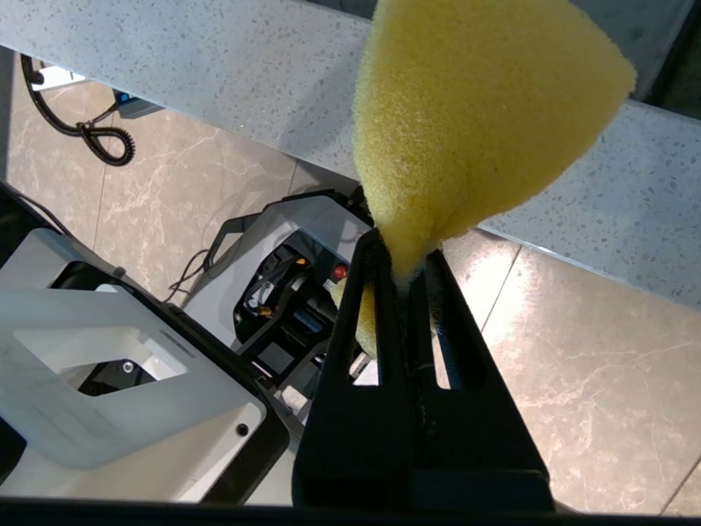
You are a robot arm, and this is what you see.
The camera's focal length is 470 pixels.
Distance of point (81, 281) from the lens in mm? -> 462 mm
Is point (102, 211) at less than 1000 mm from the camera? -> No
Point (512, 82) is how far from the camera in mm? -> 107 mm
Point (604, 154) is how far from point (81, 281) in mm? -> 465 mm
Checking: how far is point (580, 450) from my camera right now in mm? -> 1283 mm
depth check: point (683, 483) vs point (604, 154), which is farther -> Point (683, 483)
Looking at this photo, what's the depth of point (78, 464) in mm? -> 213 mm
dist point (78, 464) to point (683, 483) in mm? -> 1499 mm
